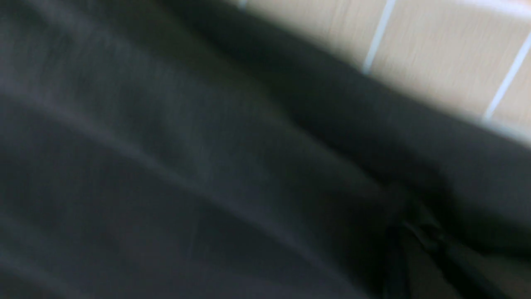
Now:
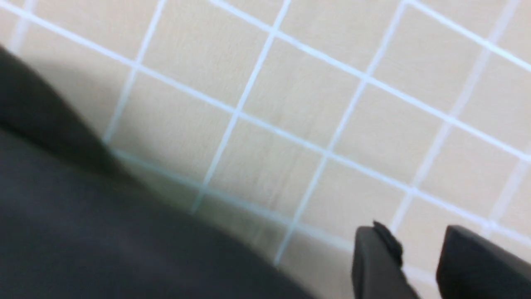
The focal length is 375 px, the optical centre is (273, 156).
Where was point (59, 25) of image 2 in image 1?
out of view
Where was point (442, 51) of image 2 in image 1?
out of view
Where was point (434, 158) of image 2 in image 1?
out of view
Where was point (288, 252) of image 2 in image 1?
[395, 23]
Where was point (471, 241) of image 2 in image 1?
on the gripper
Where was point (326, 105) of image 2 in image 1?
out of view
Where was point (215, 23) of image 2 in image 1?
out of view
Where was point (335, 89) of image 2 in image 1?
out of view
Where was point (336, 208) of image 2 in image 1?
out of view
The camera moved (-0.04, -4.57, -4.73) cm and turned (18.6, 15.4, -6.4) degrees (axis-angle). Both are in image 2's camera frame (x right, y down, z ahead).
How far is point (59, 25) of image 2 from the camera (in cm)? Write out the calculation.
In image 1: out of view, so can't triangulate
Depth by eye ≈ 15.7 cm
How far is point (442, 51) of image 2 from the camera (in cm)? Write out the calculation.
In image 1: out of view, so can't triangulate
Depth by eye ≈ 17.8 cm
